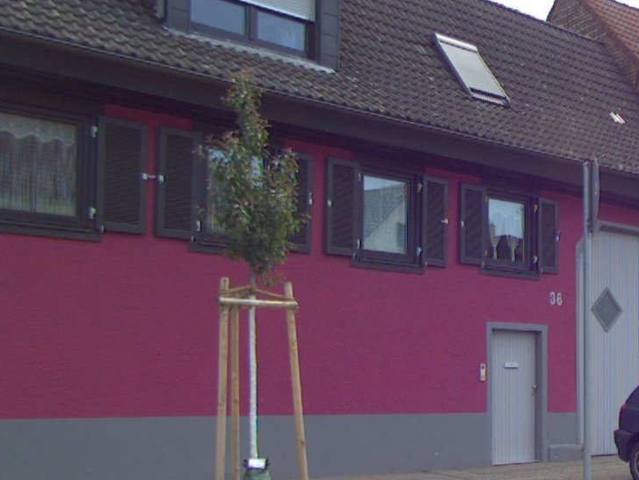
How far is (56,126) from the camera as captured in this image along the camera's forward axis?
408 inches

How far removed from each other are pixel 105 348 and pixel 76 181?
68.5 inches

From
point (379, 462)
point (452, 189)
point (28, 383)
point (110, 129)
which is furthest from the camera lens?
point (452, 189)

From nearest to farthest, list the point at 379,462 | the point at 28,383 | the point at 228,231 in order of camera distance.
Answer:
1. the point at 228,231
2. the point at 28,383
3. the point at 379,462

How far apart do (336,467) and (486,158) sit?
15.5 ft

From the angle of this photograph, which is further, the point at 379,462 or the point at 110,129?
the point at 379,462

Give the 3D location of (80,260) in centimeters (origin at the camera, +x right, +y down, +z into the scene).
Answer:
(-246, 25, 1010)

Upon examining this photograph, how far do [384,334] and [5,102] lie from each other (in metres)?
4.91

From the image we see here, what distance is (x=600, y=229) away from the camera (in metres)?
13.8

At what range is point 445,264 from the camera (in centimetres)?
1215

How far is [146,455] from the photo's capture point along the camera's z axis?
396 inches

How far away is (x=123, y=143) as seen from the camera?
1038 cm

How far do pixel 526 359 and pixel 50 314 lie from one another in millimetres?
6577

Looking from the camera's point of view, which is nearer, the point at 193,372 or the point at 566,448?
the point at 193,372

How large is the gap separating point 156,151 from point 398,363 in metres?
3.91

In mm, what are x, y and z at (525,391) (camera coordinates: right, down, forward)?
(3100, 2190, 12713)

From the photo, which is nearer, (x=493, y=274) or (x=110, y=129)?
(x=110, y=129)

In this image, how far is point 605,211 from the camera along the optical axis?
1366 centimetres

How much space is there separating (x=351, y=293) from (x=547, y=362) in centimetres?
345

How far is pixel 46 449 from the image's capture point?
31.8 feet

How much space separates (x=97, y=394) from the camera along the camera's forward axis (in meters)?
9.96

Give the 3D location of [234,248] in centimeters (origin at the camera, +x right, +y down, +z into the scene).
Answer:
(-63, 7, 711)

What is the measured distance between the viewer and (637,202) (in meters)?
14.0
